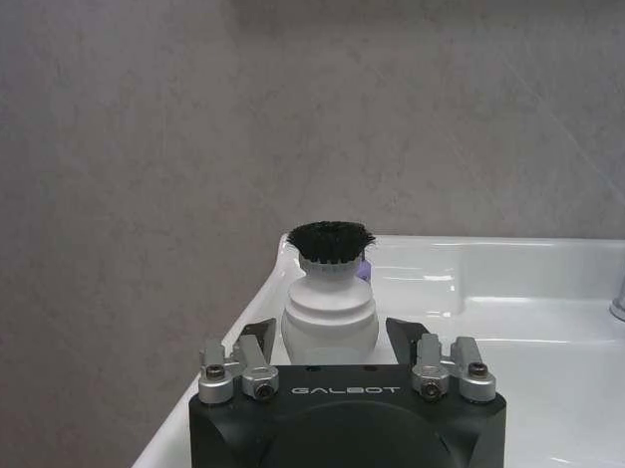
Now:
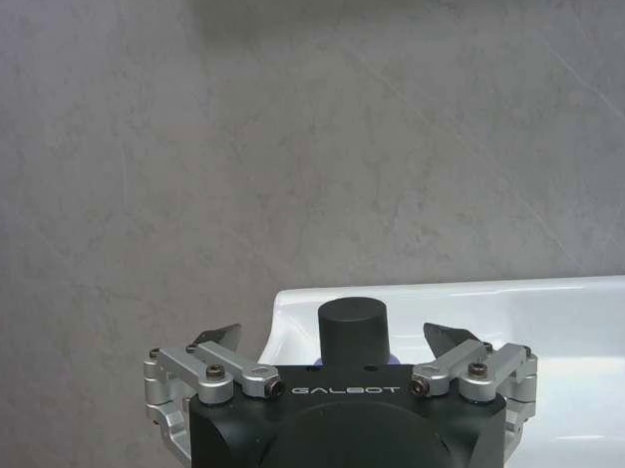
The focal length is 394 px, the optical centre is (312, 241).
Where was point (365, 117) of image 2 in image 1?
[361, 100]
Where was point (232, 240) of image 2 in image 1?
[249, 191]
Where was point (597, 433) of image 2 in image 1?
[504, 338]
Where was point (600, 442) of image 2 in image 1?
[504, 343]
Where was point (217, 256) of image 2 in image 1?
[235, 203]
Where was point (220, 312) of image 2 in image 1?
[234, 249]
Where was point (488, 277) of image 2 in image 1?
[446, 233]
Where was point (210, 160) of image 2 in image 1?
[236, 125]
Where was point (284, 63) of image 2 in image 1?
[301, 52]
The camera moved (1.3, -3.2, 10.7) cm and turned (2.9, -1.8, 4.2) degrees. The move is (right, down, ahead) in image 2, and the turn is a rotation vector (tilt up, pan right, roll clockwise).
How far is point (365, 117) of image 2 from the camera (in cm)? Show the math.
Same point in image 1: (361, 100)
Lens distortion: small
Corrected for the turn = (361, 100) rotated by (-2.9, 1.8, -4.2) degrees = (363, 118)
Parallax in x = 363 - 365 = -2 px, too small to triangulate
Depth by eye: about 35.8 cm
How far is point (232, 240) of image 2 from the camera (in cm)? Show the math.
Same point in image 1: (249, 191)
Lens distortion: small
Corrected for the turn = (249, 191) rotated by (-2.9, 1.8, -4.2) degrees = (259, 216)
Parallax in x = 259 - 232 = 27 px
Pixels from centre = 259 - 312 = -53 px
Depth = (focal length * move right - pixels from centre * move ahead) / parallax = (394 * 1.3 - (-53) * 10.7) / 27 = (512.2 - (-567.1)) / 27 = 1079.3 / 27 = 40.0 cm
